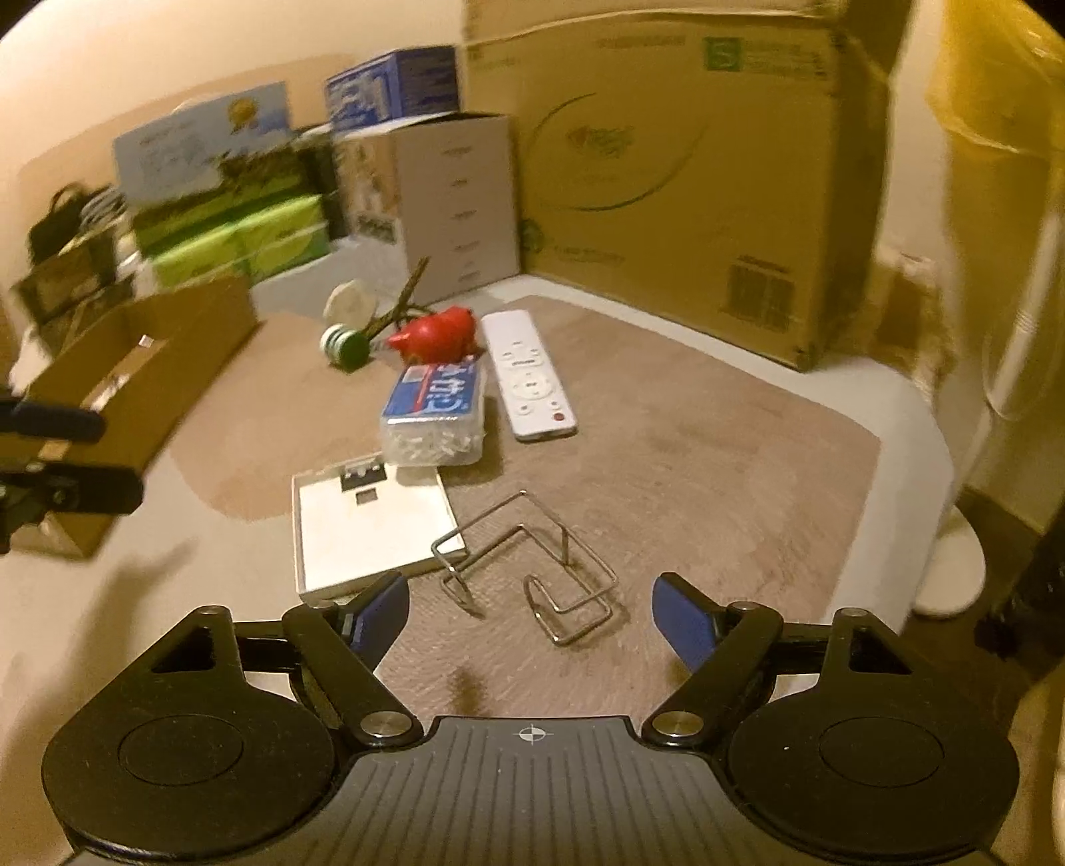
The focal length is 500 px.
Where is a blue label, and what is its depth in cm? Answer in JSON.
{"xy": [430, 389], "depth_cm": 28.3}
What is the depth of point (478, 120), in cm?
39.3
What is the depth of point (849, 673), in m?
0.061
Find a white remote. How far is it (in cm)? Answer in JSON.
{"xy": [530, 389], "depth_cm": 32.5}
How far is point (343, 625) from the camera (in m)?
0.091
